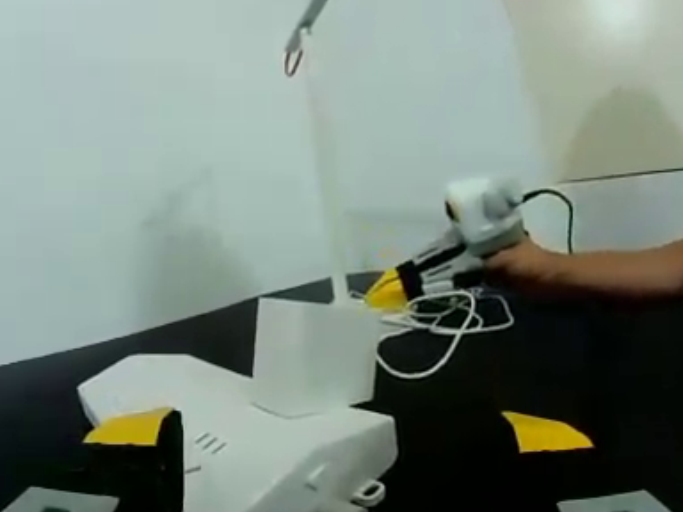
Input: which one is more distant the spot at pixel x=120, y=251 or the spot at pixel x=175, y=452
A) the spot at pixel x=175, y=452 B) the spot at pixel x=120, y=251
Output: B
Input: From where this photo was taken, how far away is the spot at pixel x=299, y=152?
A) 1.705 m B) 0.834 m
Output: B
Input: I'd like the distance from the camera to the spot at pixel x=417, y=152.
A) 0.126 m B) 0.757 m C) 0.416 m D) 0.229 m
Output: B
